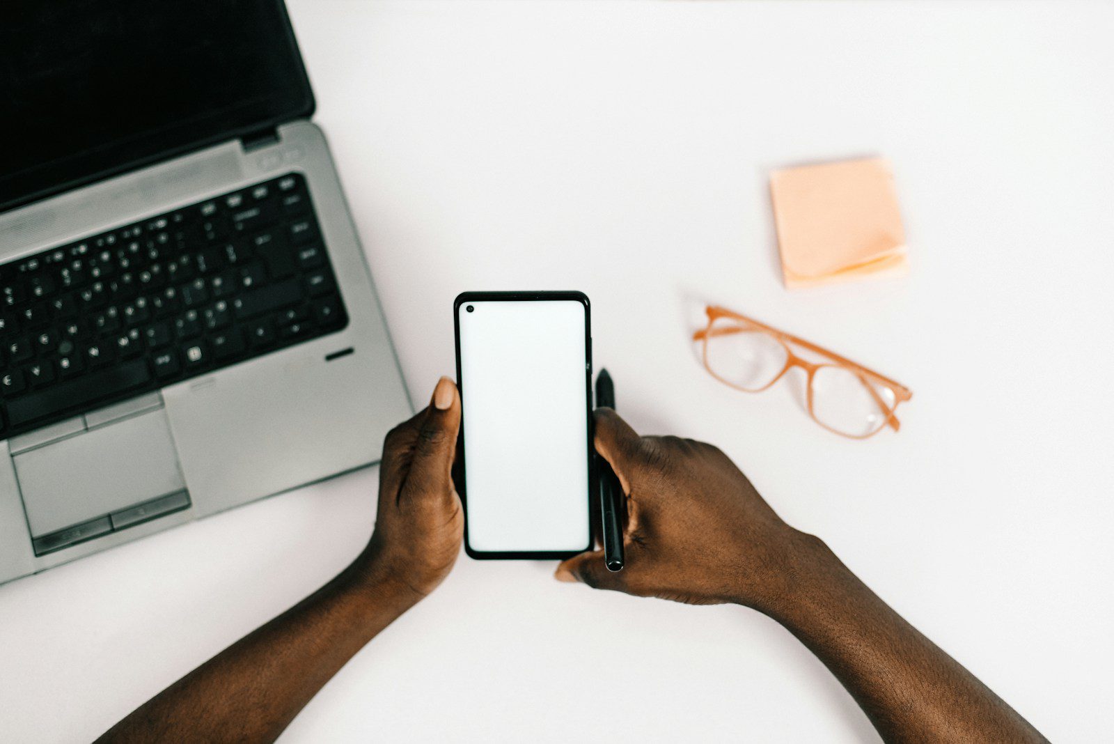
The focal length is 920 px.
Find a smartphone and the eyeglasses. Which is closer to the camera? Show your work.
Smartphone: pixel (525, 423), depth ~ 54.4 cm
Eyeglasses: pixel (827, 381), depth ~ 62.6 cm
Depths: 54.4 < 62.6
Closer to the camera: smartphone
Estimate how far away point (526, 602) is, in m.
0.60
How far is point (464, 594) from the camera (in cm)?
60.1
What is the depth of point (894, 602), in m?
0.60
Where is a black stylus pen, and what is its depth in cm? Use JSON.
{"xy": [610, 485], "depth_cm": 55.5}
